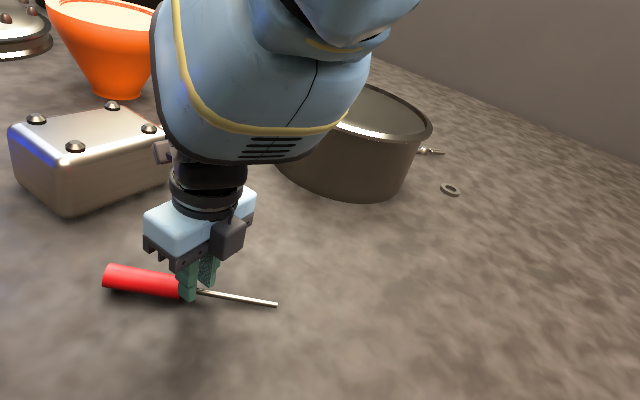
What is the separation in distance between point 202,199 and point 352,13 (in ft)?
0.819

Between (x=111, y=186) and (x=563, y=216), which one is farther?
(x=563, y=216)

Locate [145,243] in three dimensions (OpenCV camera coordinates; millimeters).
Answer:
(-168, 42, 370)

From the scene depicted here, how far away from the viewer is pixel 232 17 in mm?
163

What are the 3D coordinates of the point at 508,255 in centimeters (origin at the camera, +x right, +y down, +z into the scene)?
(36.9, 10.9, 75.3)

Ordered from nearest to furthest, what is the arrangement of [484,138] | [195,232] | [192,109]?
1. [192,109]
2. [195,232]
3. [484,138]

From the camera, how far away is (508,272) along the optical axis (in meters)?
0.704

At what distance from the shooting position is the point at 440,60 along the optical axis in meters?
1.852

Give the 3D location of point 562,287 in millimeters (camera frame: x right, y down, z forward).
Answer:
(449, 162, 711)

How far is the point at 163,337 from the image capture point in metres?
0.423

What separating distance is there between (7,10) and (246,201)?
1.010 meters

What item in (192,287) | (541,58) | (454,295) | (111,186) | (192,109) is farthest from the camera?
(541,58)

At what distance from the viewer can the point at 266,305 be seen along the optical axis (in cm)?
49.0

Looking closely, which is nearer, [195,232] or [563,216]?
[195,232]

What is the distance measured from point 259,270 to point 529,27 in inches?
65.94

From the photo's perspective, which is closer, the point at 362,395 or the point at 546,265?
the point at 362,395

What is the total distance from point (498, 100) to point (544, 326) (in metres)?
1.431

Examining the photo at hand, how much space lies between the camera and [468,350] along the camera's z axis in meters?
0.525

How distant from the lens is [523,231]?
85.2 centimetres

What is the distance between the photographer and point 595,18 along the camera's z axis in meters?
1.507

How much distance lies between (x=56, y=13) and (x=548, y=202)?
1192 millimetres

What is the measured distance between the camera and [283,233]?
2.052ft

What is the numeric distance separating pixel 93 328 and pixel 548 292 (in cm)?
70.7
